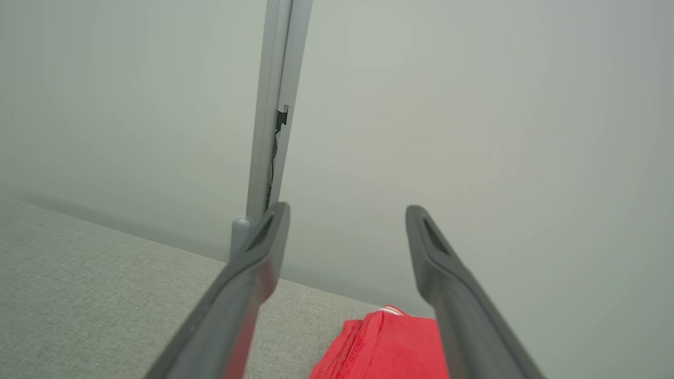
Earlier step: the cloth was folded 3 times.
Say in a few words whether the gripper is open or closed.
The gripper is open.
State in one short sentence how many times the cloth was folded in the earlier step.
The cloth was folded 3 times.
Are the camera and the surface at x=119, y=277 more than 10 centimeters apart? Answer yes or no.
yes
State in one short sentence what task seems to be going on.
The gripper seems to be handling or folding a red cloth on a grey surface.
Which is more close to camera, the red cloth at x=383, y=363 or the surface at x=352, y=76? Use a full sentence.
When the red cloth at x=383, y=363 and the surface at x=352, y=76 are compared by distance to the camera, the closer is the red cloth at x=383, y=363.
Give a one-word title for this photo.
Fabric
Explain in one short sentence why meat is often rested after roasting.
Resting lets the juices settle so that less is lost when the meat is cut.
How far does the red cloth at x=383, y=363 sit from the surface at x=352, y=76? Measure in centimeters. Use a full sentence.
Measured point to point, the surface at x=352, y=76 and the red cloth at x=383, y=363 are 41.0 centimeters apart.
